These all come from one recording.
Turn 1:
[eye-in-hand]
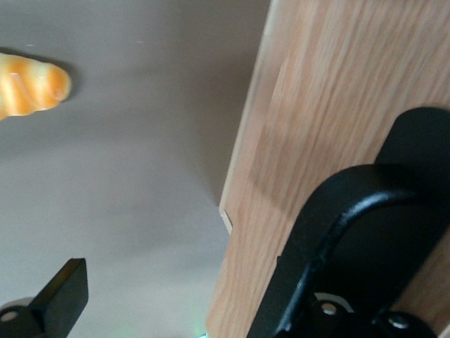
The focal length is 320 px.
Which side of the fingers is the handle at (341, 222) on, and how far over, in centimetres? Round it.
Something like 5 centimeters right.
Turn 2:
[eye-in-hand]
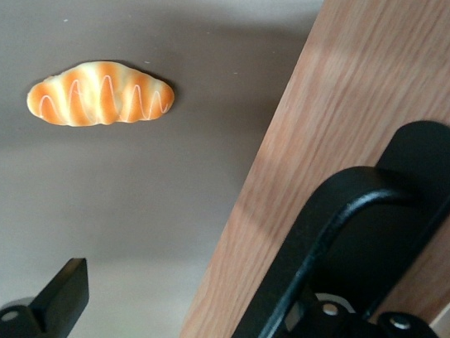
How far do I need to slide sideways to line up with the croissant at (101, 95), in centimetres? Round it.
8 centimeters left, approximately.
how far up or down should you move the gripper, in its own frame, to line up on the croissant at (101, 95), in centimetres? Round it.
Around 7 centimeters up, I think.
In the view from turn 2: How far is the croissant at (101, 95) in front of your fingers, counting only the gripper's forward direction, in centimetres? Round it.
The croissant at (101, 95) is 14 centimeters ahead.
